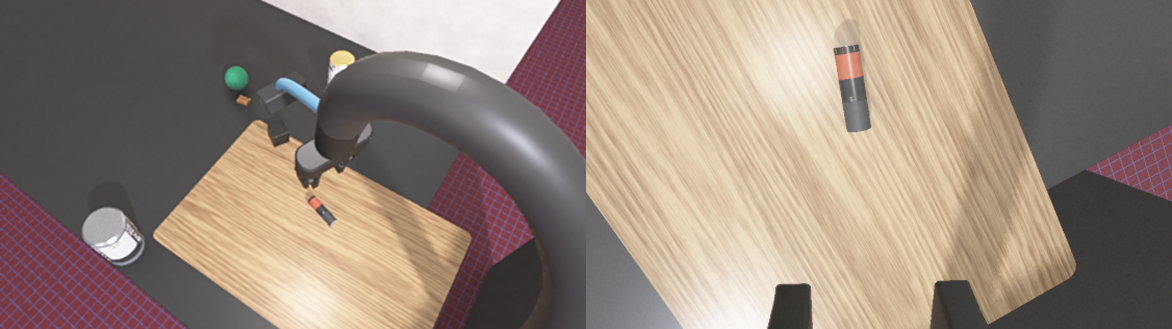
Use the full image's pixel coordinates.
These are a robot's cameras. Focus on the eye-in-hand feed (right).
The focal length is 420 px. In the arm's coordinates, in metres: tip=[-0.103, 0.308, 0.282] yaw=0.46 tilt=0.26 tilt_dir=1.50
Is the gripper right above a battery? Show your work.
Battery: at (853, 88)
Going straight down, the gripper lands at: (806, 136)
Offset right in the picture ≈ 0.037 m
Offset up in the picture ≈ 0.042 m
Picture right, in the arm's axes = (cos(yaw), sin(yaw)) = (cos(0.46), sin(0.46)) = (0.896, 0.444)
Picture up, in the arm's axes = (-sin(yaw), cos(yaw)) = (-0.444, 0.896)
Move = offset right × picture right + offset up × picture up = 0.037 × (0.896, 0.444) + 0.042 × (-0.444, 0.896) = (0.015, 0.054) m
Target = tip + move = (-0.103, 0.308) + (0.015, 0.054) = (-0.088, 0.362) m
Distance to move = √(0.015² + 0.054²) = 0.056 m
Lined up (within 0.02 m)? 0.056 ≥ 0.02, so no
